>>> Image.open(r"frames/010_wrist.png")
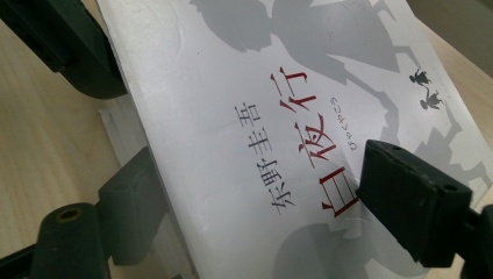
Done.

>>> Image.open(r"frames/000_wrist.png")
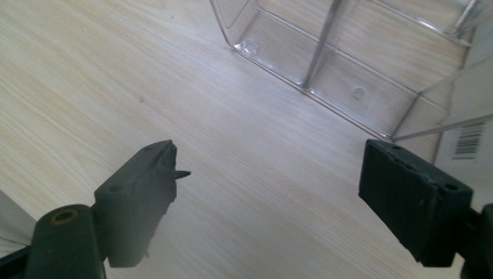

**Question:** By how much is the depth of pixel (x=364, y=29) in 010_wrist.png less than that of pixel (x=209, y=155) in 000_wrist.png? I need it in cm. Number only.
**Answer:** 9.7

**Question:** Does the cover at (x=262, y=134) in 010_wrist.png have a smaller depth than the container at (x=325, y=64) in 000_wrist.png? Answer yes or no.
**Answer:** yes

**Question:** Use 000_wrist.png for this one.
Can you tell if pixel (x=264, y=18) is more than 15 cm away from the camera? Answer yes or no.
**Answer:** yes

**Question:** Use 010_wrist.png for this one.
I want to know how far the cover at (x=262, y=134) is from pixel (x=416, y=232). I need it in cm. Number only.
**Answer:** 5.0

